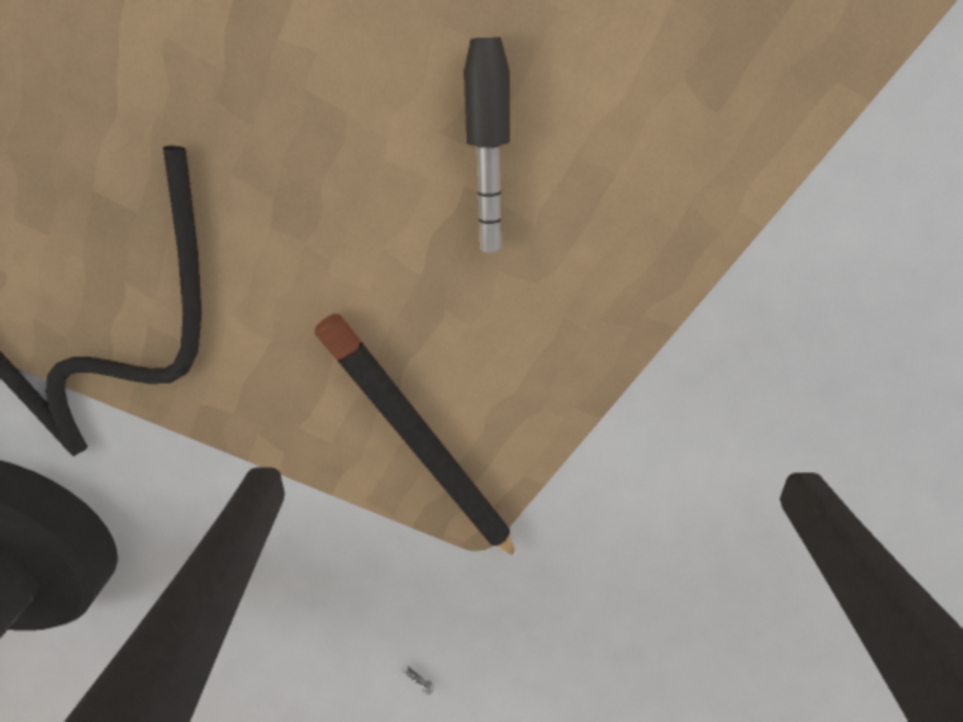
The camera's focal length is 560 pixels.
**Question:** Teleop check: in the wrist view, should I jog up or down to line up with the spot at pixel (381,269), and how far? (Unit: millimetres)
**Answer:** 23 mm up.

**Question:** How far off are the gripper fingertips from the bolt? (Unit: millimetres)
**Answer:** Around 220 mm.

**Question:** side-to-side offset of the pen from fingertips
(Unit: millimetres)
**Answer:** 36 mm left.

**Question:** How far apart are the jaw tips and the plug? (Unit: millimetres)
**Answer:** Around 88 mm.

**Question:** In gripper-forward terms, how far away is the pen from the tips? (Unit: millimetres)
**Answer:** Around 64 mm.

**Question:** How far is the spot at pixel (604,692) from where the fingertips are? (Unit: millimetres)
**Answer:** Around 233 mm.

